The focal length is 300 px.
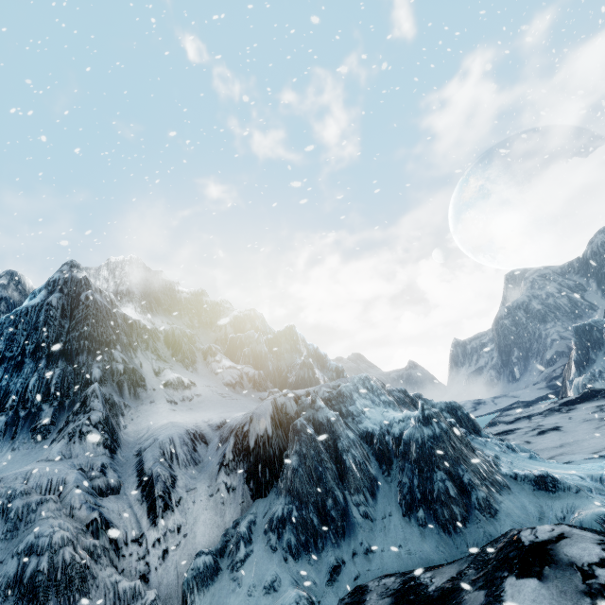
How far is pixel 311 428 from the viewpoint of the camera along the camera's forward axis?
983 cm

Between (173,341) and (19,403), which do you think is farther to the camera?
(173,341)

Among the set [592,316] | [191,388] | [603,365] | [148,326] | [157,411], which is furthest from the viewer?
[592,316]

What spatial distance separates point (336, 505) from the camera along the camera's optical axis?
8133 millimetres

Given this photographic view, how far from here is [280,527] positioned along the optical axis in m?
7.88

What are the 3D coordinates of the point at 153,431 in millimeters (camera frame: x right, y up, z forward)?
(-6441, -5582, 13086)

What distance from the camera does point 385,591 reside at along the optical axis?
5.72m

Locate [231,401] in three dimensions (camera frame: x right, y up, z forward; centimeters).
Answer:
(-467, -646, 1978)

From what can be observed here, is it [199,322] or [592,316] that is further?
[592,316]

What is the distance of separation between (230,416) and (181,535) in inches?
286

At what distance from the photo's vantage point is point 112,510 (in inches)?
318

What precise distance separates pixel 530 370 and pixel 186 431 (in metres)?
79.8

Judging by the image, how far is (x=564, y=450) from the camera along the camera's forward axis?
530 inches

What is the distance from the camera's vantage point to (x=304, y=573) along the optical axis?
6.91 metres

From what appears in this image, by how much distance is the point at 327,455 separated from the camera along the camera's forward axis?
9336mm

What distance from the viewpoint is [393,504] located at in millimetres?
8008

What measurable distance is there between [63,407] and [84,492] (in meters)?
9.48

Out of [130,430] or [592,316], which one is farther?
[592,316]

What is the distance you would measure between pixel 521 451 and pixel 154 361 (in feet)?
72.5

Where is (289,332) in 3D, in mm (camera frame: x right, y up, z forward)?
(-1342, -3132, 31812)

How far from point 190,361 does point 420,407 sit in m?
20.4

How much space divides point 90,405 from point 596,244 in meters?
102

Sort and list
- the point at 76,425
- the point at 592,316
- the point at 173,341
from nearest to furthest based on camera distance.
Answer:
1. the point at 76,425
2. the point at 173,341
3. the point at 592,316
